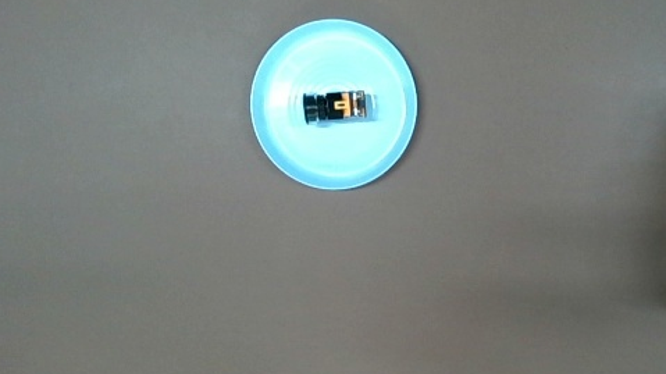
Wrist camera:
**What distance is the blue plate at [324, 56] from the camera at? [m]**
It's 0.595 m away.

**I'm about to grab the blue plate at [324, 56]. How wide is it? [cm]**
Around 18.4 cm, I'd say.

